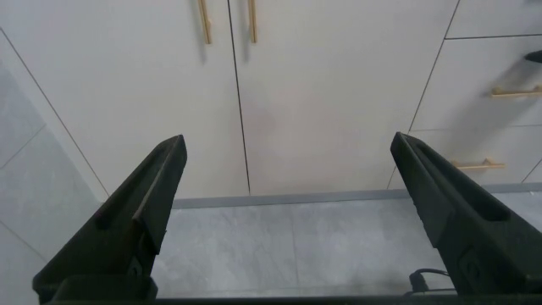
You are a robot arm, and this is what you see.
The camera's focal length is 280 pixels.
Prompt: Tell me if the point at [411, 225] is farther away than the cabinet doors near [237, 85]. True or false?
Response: True.

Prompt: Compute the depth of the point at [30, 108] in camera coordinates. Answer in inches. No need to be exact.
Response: Depth: 21 in.

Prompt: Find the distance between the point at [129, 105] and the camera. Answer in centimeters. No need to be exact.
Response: 57 cm or so.

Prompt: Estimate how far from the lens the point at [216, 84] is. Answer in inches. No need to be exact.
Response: The point at [216, 84] sits about 22 in away.

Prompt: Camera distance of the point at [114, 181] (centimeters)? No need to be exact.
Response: 72 cm from the camera.

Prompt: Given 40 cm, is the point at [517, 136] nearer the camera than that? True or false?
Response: False.

